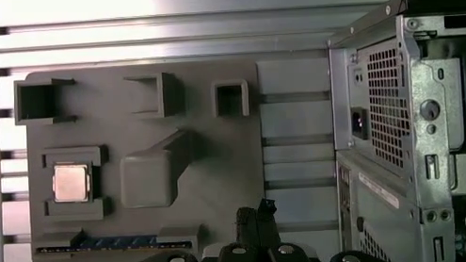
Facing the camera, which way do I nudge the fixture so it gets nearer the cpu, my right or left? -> Right.
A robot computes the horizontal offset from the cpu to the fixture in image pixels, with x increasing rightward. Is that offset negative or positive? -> Positive.
